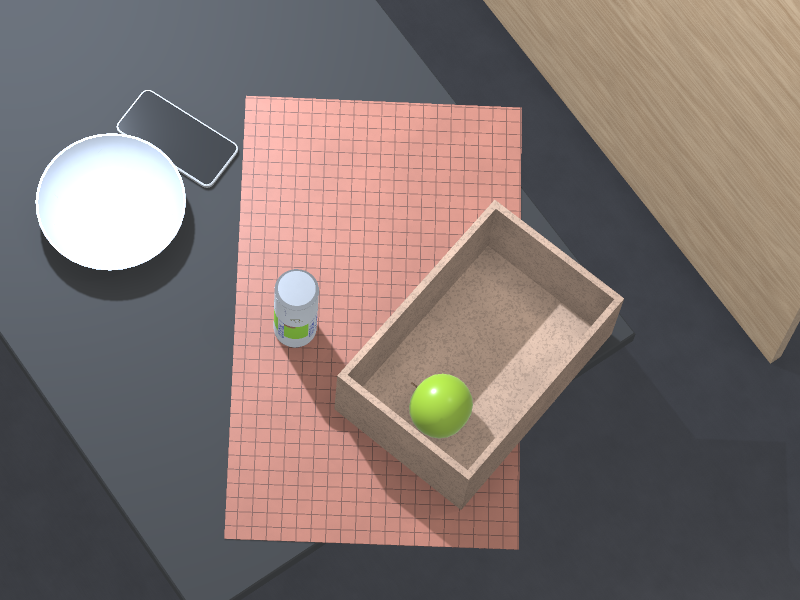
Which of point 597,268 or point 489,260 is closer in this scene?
point 489,260

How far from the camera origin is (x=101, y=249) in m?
3.318

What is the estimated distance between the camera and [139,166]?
3.353 m

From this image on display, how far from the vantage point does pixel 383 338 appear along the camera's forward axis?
3.187m

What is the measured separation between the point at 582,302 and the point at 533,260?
0.080m

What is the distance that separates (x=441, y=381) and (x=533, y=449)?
0.739 m

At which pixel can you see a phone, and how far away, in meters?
(179,137), 3.377 meters

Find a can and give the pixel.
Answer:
[295, 307]

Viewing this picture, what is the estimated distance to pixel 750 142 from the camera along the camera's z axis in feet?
11.828

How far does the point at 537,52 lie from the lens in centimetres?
410.6

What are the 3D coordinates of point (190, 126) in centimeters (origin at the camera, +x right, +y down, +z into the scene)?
(-26.6, -22.1, 338.3)

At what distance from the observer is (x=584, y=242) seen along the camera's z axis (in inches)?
159.09

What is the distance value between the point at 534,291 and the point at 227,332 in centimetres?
38.7

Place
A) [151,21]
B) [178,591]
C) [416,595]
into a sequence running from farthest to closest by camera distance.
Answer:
[416,595] > [151,21] > [178,591]

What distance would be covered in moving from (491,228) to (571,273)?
127 mm

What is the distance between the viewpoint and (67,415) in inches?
127.60

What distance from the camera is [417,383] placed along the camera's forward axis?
3276 mm

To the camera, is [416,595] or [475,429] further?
[416,595]

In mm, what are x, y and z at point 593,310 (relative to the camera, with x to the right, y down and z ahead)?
(238, 13, 3275)
